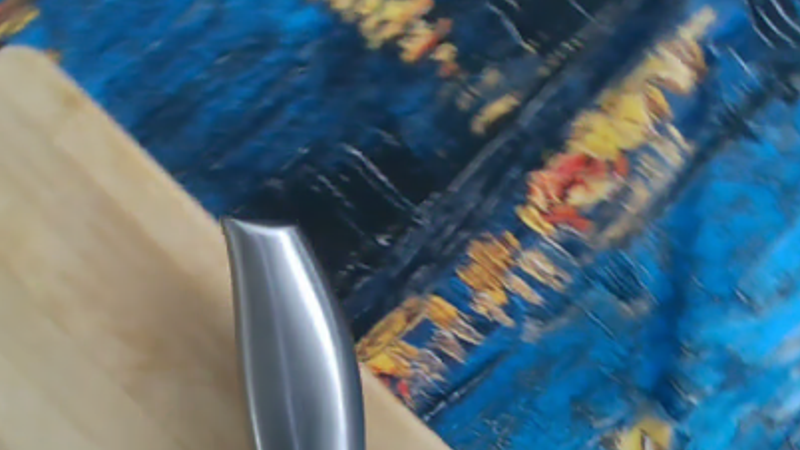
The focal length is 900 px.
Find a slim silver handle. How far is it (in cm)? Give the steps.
Position in the image: (301, 377)
Edge pixels: (247, 404), (359, 386)
Span in pixels = sqrt((359 - 247)^2 + (404 - 386)^2) = 113 px
True span ≈ 2.1 cm
Distance = focal length * true span / span in pixels = 900 * 2.1 / 113 = 16.7 cm
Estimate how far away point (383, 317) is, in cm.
30.5
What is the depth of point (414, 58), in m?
0.303
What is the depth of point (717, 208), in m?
0.302
